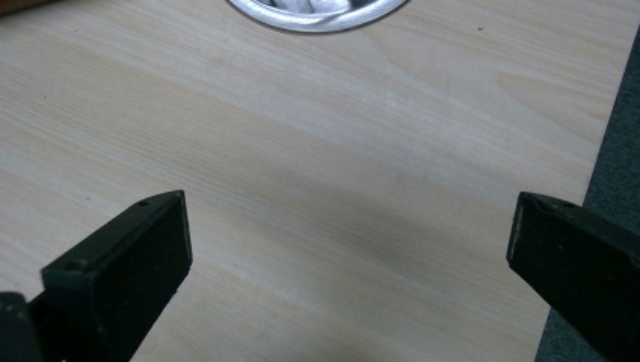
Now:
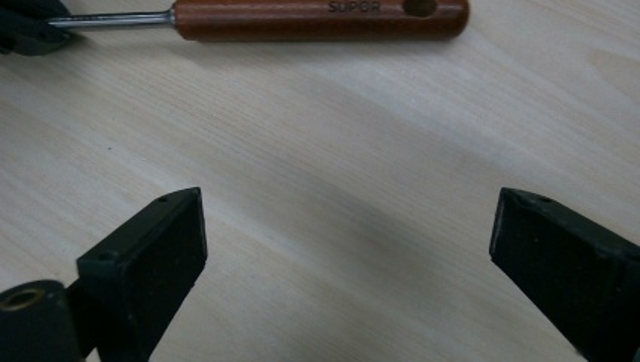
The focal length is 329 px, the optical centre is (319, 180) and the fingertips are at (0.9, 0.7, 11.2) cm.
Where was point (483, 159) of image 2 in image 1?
[416, 175]
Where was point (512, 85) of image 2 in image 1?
[433, 109]
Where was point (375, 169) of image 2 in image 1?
[322, 194]
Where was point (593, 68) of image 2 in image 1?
[502, 89]
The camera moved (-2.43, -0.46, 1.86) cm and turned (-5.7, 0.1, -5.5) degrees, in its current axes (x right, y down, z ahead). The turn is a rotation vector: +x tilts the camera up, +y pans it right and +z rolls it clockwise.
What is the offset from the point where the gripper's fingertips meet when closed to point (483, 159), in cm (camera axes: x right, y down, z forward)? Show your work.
Same point in image 1: (416, 175)
Lens distortion: small
Without the rotation = (416, 175) rotated by (5.7, -0.1, 5.5) degrees = (417, 152)
Shift in x = 417 - 483 = -66 px
Pixels from centre = 417 - 319 = 98 px
Depth = (focal length × move right - pixels from centre × move ahead) / shift = (329 × (-2.43) - 98 × 1.86) / (-66) = (-799.47 - 182.28) / (-66) = -981.75 / (-66) = 14.9 cm
Right of the camera = (x - centre x) × depth / focal length = (483 - 319) × 14.9 / 329 = 7.4 cm
Down from the camera = (y - centre y) × depth / focal length = (159 - 180) × 14.9 / 329 = -1.0 cm
From the fingertips = (right, down, depth) - fingertips = (7.4, -1.0, 14.9) - (0.9, 0.7, 11.2) = (6.5, -1.7, 3.7) cm
Between the fingers? no
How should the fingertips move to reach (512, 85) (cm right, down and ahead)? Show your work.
Same point in image 1: (433, 109)
Lens distortion: small
Without the rotation = (433, 109) rotated by (5.7, -0.1, 5.5) degrees = (443, 86)
Shift in x = 443 - 512 = -69 px
Pixels from centre = 443 - 319 = 124 px
Depth = (focal length × move right - pixels from centre × move ahead) / shift = (329 × (-2.43) - 124 × 1.86) / (-69) = (-799.47 - 230.64) / (-69) = -1030.11 / (-69) = 14.9 cm
Right of the camera = (x - centre x) × depth / focal length = (512 - 319) × 14.9 / 329 = 8.7 cm
Down from the camera = (y - centre y) × depth / focal length = (85 - 180) × 14.9 / 329 = -4.3 cm
From the fingertips = (right, down, depth) - fingertips = (8.7, -4.3, 14.9) - (0.9, 0.7, 11.2) = (7.8, -5.0, 3.7) cm
Between the fingers? no
